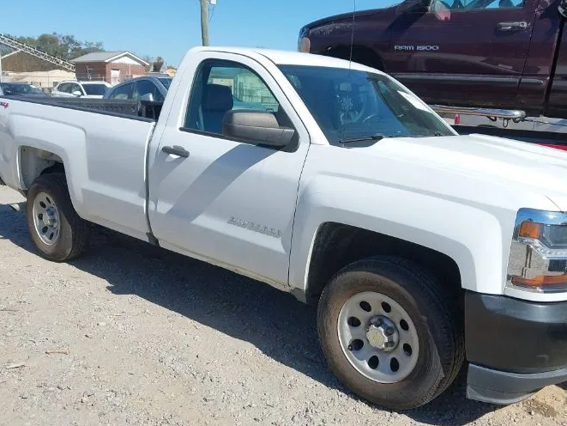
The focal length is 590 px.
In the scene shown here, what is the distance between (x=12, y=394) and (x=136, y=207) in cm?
163

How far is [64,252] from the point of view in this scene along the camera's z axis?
5.49m

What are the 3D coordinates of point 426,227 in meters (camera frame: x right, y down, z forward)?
(0.71, 0.07, 2.92)

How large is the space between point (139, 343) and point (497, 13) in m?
4.32

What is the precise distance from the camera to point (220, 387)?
353 centimetres

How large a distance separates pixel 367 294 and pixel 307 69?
168 cm

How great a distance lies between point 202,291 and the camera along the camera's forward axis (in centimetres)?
503

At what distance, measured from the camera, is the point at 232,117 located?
3.48 meters

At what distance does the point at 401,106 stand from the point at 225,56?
1.31 metres

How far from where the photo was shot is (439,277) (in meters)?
3.17

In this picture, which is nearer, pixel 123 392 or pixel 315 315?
pixel 123 392

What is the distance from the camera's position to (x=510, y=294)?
2726 mm

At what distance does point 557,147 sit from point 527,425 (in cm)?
246

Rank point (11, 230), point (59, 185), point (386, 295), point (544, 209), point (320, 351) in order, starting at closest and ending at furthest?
1. point (544, 209)
2. point (386, 295)
3. point (320, 351)
4. point (59, 185)
5. point (11, 230)

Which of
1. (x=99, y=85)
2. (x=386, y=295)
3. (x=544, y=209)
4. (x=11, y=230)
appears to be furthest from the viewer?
(x=99, y=85)

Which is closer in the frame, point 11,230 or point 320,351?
point 320,351

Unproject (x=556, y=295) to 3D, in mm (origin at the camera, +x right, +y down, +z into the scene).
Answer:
(1271, 386, 2717)

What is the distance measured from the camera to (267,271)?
3729 mm

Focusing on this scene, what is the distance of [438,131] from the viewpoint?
4.22 meters

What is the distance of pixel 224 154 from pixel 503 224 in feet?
6.20

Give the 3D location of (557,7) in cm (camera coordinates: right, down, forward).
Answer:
(244, -183, 521)

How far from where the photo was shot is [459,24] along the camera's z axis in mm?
5721

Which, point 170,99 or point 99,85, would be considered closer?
point 170,99
